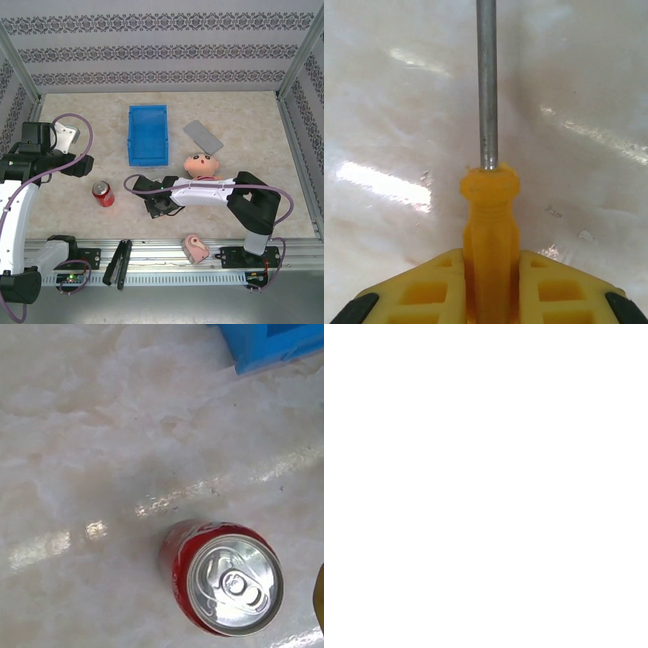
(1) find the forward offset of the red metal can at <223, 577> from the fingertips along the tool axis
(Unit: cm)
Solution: Still 9.5cm.
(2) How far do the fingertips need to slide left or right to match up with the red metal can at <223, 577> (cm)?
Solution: From here, 5.9cm to the right.
